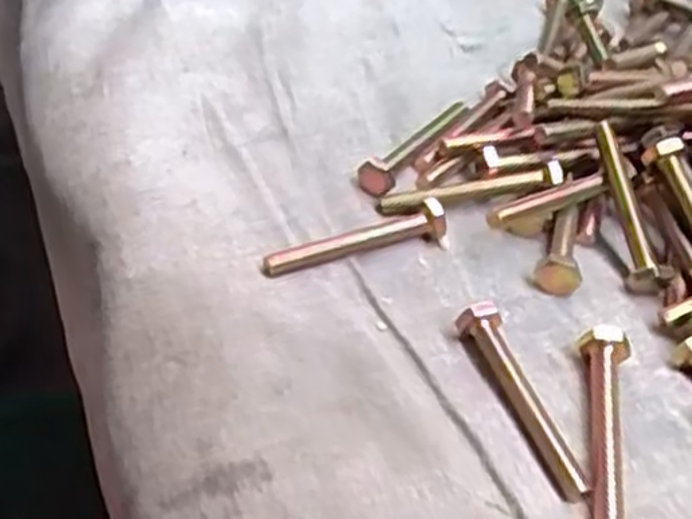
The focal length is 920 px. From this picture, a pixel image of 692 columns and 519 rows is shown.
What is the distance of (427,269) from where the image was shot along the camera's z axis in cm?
31.7

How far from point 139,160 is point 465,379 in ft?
0.49

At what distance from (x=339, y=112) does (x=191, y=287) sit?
0.12m

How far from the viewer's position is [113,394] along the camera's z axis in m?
0.28

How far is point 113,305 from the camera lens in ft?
0.98

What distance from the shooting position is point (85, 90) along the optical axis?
38.1 centimetres

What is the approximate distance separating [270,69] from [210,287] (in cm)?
13.5

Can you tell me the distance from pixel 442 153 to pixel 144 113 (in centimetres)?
12.2

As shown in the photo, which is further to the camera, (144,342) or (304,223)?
(304,223)

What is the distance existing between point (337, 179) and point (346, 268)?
2.04 inches

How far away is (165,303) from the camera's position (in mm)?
292

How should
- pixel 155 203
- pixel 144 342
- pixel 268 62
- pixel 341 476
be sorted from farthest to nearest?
pixel 268 62 → pixel 155 203 → pixel 144 342 → pixel 341 476

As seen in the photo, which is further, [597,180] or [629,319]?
[597,180]

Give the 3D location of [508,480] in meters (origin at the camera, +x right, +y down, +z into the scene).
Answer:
(0.044, 0.060, 0.256)

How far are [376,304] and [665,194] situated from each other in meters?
0.12

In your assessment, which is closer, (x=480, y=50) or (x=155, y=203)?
(x=155, y=203)

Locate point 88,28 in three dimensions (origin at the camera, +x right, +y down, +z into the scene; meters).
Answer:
(-0.122, -0.109, 0.423)

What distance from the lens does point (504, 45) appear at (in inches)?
16.96

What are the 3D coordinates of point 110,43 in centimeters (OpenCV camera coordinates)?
(-10.7, -9.8, 40.8)

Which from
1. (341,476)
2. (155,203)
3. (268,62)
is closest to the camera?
(341,476)

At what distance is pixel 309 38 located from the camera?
41.7 cm

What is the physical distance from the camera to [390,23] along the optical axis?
0.43m

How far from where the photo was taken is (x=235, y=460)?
10.00 inches
